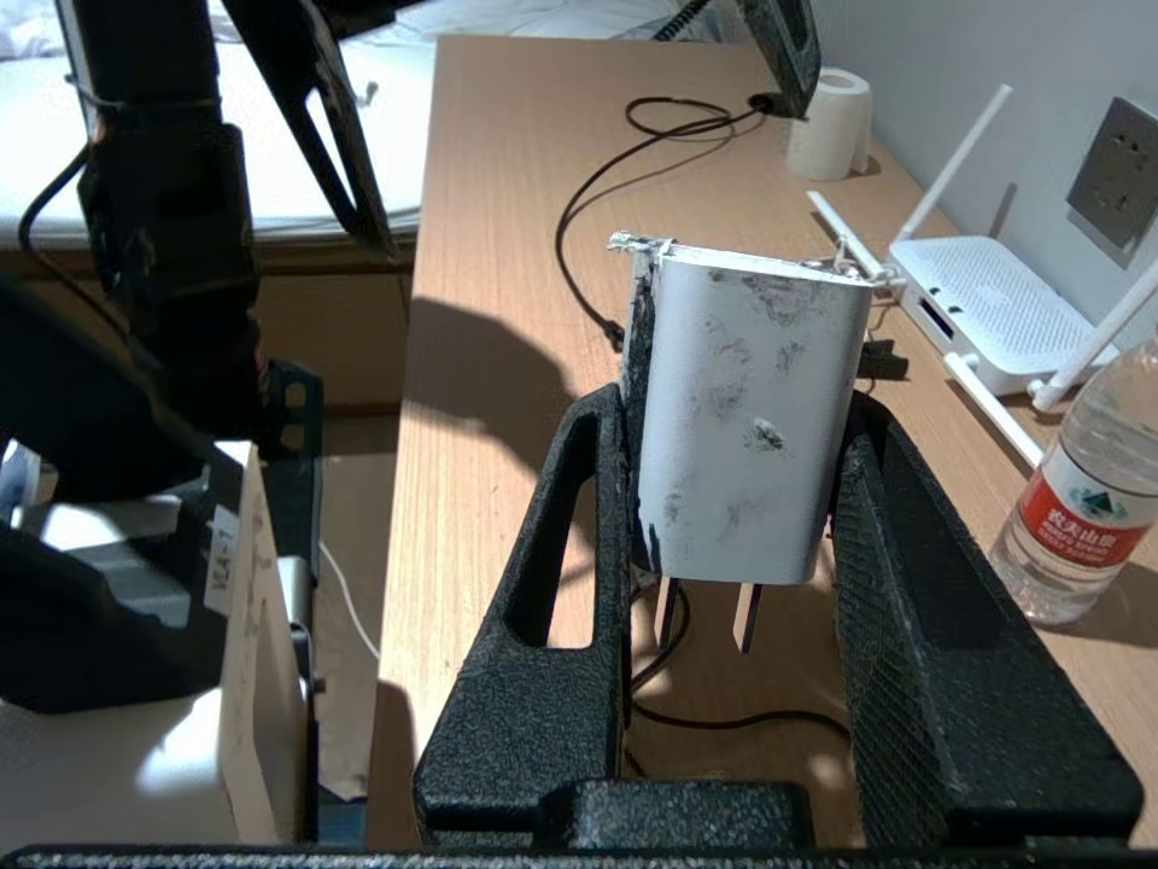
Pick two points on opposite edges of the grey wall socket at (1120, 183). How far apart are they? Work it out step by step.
Actual span ≈ 10.8 cm
Edges: (1090, 238), (1157, 118)
Span in the image = sqrt((1157 - 1090)^2 + (238 - 118)^2) = 137 px
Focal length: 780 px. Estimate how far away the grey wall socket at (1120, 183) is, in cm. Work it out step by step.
Distance = focal length * actual span / span in the image = 780 * 10.8 / 137 = 61.5 cm
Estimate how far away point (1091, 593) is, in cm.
43.6
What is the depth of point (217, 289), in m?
0.52
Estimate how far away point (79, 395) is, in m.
0.25
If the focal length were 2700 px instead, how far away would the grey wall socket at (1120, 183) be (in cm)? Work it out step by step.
Distance = focal length * actual span / span in the image = 2700 * 10.8 / 137 = 212.8 cm
